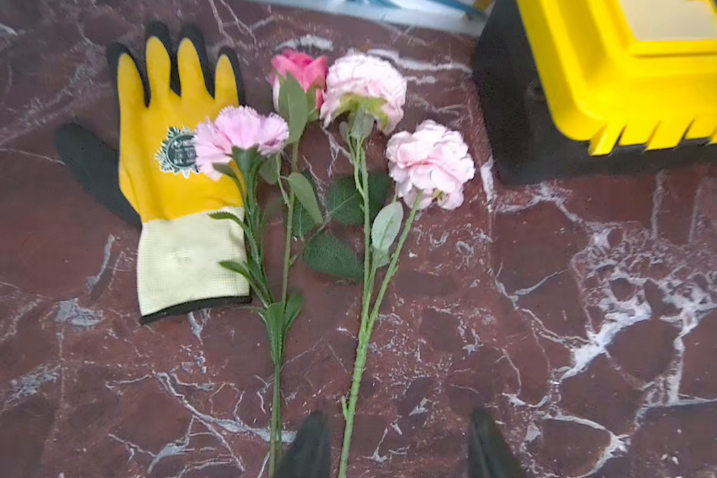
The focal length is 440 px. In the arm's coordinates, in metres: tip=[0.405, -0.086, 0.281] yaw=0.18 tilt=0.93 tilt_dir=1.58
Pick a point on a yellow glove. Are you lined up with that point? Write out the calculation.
Yellow glove: pixel (180, 97)
Where the gripper would land, going straight down: (316, 405)
Gap right in the picture ~ -0.134 m
Gap up in the picture ~ 0.224 m
Picture right, in the arm's axes = (cos(yaw), sin(yaw)) = (cos(0.18), sin(0.18)) = (0.984, 0.179)
Picture up, in the arm's axes = (-sin(yaw), cos(yaw)) = (-0.179, 0.984)
Move = gap right * picture right + gap up * picture up = -0.134 * (0.984, 0.179) + 0.224 * (-0.179, 0.984) = (-0.172, 0.196) m
New position = tip + move = (0.405, -0.086) + (-0.172, 0.196) = (0.233, 0.110) m
Length of the move = sqrt((-0.172)**2 + 0.196**2) = 0.261 m
Lined up (within 0.02 m)? 0.261 >= 0.02, so no
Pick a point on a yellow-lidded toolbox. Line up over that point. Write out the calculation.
Yellow-lidded toolbox: pixel (693, 31)
Where the gripper would land, going straight down: (316, 405)
Gap right in the picture ~ 0.217 m
Gap up in the picture ~ 0.209 m
Picture right, in the arm's axes = (cos(yaw), sin(yaw)) = (cos(0.18), sin(0.18)) = (0.984, 0.179)
Picture up, in the arm's axes = (-sin(yaw), cos(yaw)) = (-0.179, 0.984)
Move = gap right * picture right + gap up * picture up = 0.217 * (0.984, 0.179) + 0.209 * (-0.179, 0.984) = (0.176, 0.244) m
New position = tip + move = (0.405, -0.086) + (0.176, 0.244) = (0.581, 0.158) m
Length of the move = sqrt(0.176**2 + 0.244**2) = 0.301 m
Lined up already (within 0.02 m)? 0.301 >= 0.02, so no
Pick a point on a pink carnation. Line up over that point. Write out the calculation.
Pink carnation: pixel (364, 80)
Where the gripper would land, going straight down: (316, 405)
Gap right in the picture ~ 0.018 m
Gap up in the picture ~ 0.225 m
Picture right, in the arm's axes = (cos(yaw), sin(yaw)) = (cos(0.18), sin(0.18)) = (0.984, 0.179)
Picture up, in the arm's axes = (-sin(yaw), cos(yaw)) = (-0.179, 0.984)
Move = gap right * picture right + gap up * picture up = 0.018 * (0.984, 0.179) + 0.225 * (-0.179, 0.984) = (-0.023, 0.225) m
New position = tip + move = (0.405, -0.086) + (-0.023, 0.225) = (0.382, 0.139) m
Length of the move = sqrt((-0.023)**2 + 0.225**2) = 0.226 m
Lined up already (within 0.02 m)? 0.226 >= 0.02, so no
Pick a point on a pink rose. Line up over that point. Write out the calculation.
Pink rose: pixel (429, 162)
Where the gripper would land, going straight down: (316, 405)
Gap right in the picture ~ 0.077 m
Gap up in the picture ~ 0.170 m
Picture right, in the arm's axes = (cos(yaw), sin(yaw)) = (cos(0.18), sin(0.18)) = (0.984, 0.179)
Picture up, in the arm's axes = (-sin(yaw), cos(yaw)) = (-0.179, 0.984)
Move = gap right * picture right + gap up * picture up = 0.077 * (0.984, 0.179) + 0.170 * (-0.179, 0.984) = (0.045, 0.181) m
New position = tip + move = (0.405, -0.086) + (0.045, 0.181) = (0.450, 0.095) m
Length of the move = sqrt(0.045**2 + 0.181**2) = 0.187 m
Lined up already (within 0.02 m)? 0.187 >= 0.02, so no
